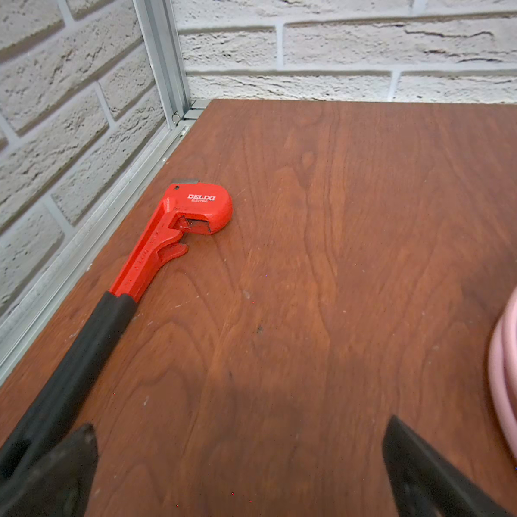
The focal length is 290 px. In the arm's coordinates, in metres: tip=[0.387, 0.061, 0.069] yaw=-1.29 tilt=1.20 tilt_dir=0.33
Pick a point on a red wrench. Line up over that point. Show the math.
Red wrench: pixel (195, 205)
Spot straight below the gripper: (253, 472)
Error right in the picture ≈ -0.038 m
Error up in the picture ≈ 0.163 m
Picture right, in the arm's axes = (cos(yaw), sin(yaw)) = (cos(-1.29), sin(-1.29)) = (0.277, -0.961)
Picture up, in the arm's axes = (-sin(yaw), cos(yaw)) = (0.961, 0.277)
Move = error right × picture right + error up × picture up = -0.038 × (0.277, -0.961) + 0.163 × (0.961, 0.277) = (0.146, 0.082) m
Goal = tip + move = (0.387, 0.061) + (0.146, 0.082) = (0.533, 0.143) m
Length of the move = √(0.146² + 0.082²) = 0.167 m
Lined up already (within 0.02 m)? 0.167 ≥ 0.02, so no
